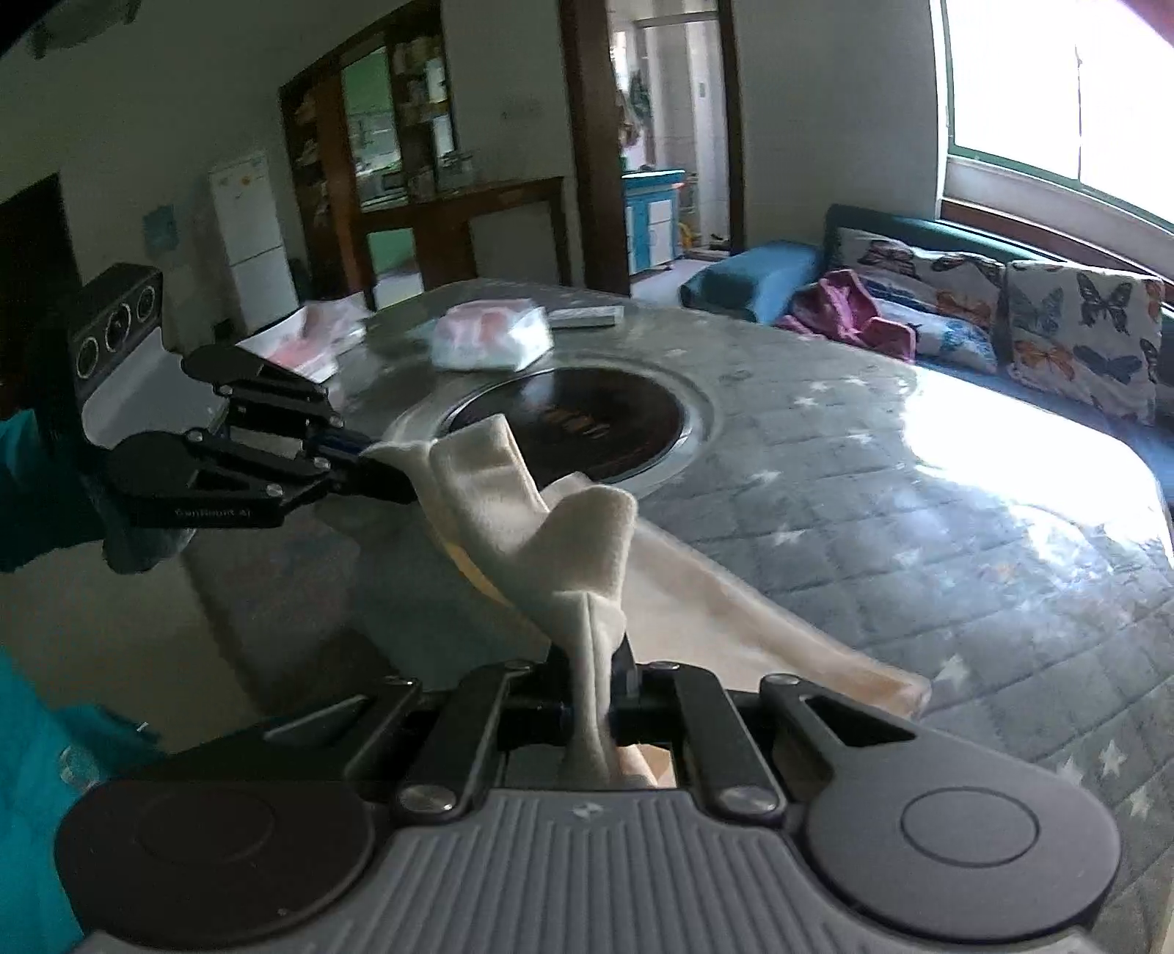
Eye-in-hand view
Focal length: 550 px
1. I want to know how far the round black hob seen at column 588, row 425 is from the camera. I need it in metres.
0.506 m
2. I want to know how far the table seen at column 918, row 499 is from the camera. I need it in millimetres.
378 mm
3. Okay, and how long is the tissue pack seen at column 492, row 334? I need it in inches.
5.8 in
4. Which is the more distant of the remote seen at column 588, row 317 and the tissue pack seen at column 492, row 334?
The remote
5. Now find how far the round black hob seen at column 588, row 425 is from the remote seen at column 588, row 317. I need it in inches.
10.9 in
